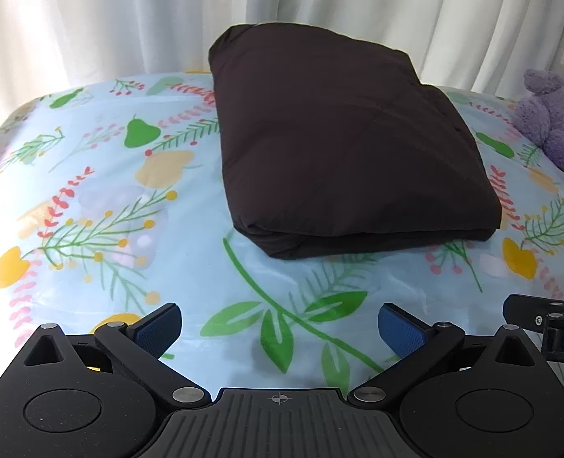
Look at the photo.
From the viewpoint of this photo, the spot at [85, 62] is 50.0 cm away.
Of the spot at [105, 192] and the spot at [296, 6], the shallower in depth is the spot at [105, 192].
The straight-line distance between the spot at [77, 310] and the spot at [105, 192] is 15.4 cm.
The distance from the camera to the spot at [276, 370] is 21.4 cm.
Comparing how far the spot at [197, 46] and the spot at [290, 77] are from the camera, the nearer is the spot at [290, 77].
